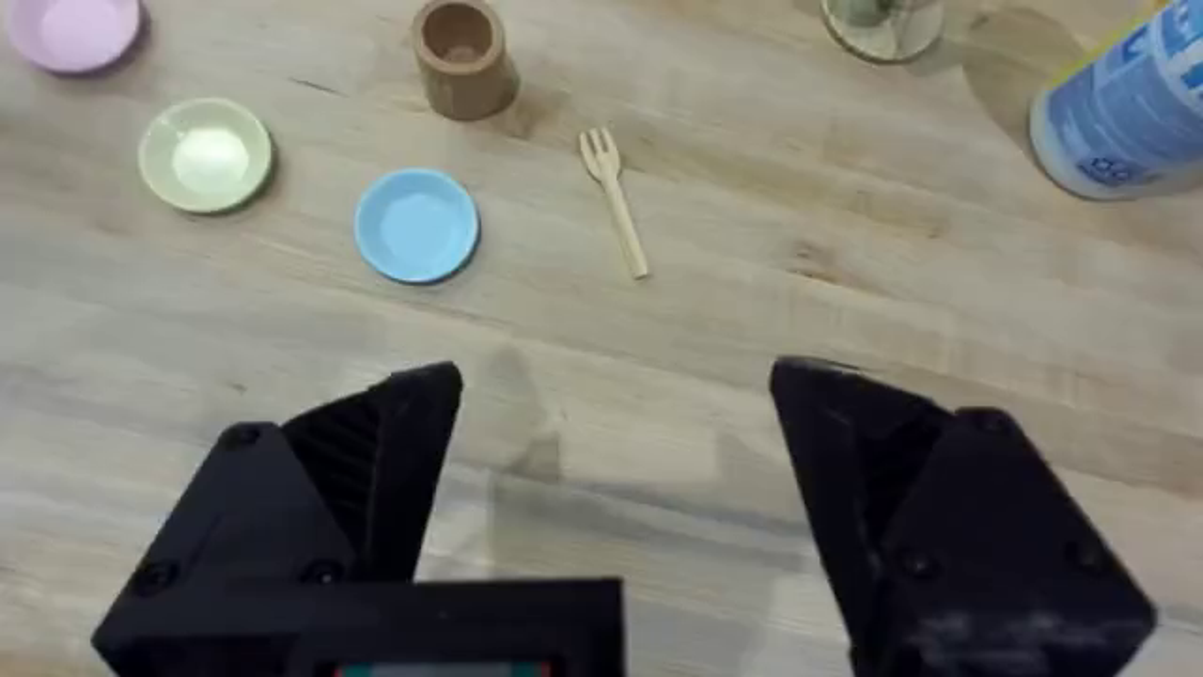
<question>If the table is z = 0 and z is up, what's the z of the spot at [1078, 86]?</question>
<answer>5 cm</answer>
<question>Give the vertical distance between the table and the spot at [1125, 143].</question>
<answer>7 cm</answer>
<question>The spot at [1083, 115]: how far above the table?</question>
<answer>5 cm</answer>
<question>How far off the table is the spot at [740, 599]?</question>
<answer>0 cm</answer>
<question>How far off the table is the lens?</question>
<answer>45 cm</answer>
